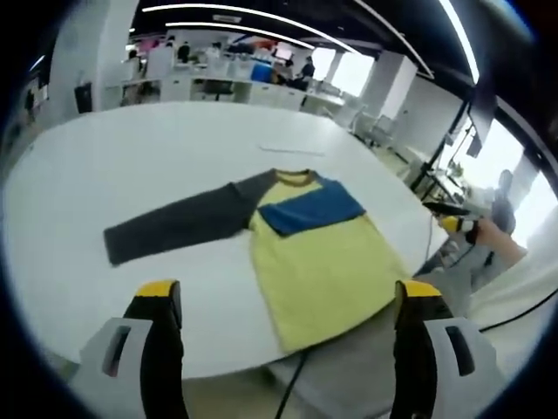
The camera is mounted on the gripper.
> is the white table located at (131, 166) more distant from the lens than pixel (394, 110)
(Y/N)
N
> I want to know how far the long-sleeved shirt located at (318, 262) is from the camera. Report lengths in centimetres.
about 35.2 cm
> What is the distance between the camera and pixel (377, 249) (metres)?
about 0.427 m
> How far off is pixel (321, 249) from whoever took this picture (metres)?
about 0.380 m
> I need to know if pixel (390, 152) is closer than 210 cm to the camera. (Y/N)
N
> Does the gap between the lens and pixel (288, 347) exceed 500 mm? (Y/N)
N
